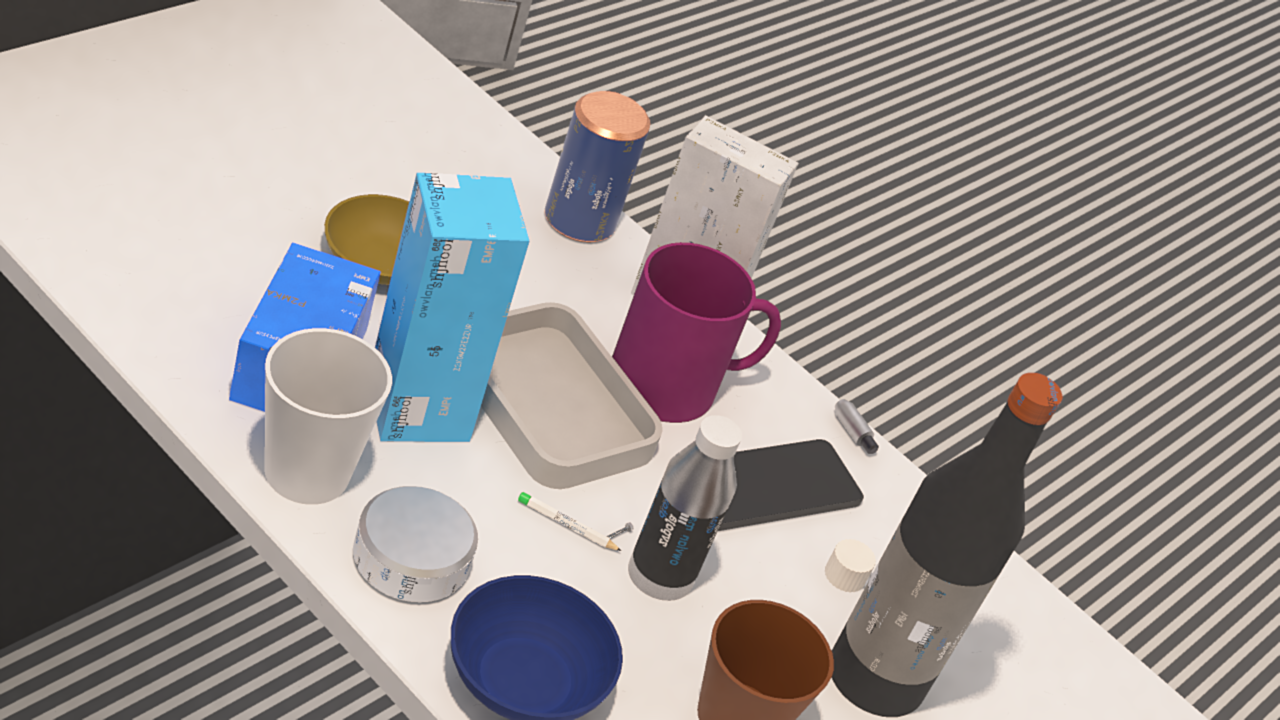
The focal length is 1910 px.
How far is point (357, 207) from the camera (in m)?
1.60
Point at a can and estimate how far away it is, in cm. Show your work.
Position in the image: (415, 543)
Edges: (357, 527), (472, 560)
Size in the image = sqrt((472 - 357)^2 + (560 - 527)^2) = 120 px
True size: about 8.4 cm
Distance = focal length * true size / size in the image = 1910 * 8.4 / 120 = 133.7 cm
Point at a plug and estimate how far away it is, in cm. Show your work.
Position in the image: (856, 426)
Edges: (838, 401), (875, 452)
Size in the image = sqrt((875 - 838)^2 + (452 - 401)^2) = 63 px
True size: about 5.5 cm
Distance = focal length * true size / size in the image = 1910 * 5.5 / 63 = 166.7 cm
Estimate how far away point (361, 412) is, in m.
1.31
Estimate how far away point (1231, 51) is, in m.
4.18
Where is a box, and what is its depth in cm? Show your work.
Position in the image: (722, 195)
Edges: (663, 202), (765, 243)
Size in the image = sqrt((765 - 663)^2 + (243 - 202)^2) = 110 px
True size: about 9.2 cm
Distance = focal length * true size / size in the image = 1910 * 9.2 / 110 = 159.7 cm
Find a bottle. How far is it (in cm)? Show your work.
Position in the image: (687, 512)
Edges: (656, 494), (721, 520)
Size in the image = sqrt((721 - 656)^2 + (520 - 494)^2) = 70 px
True size: about 4.9 cm
Distance = focal length * true size / size in the image = 1910 * 4.9 / 70 = 133.7 cm
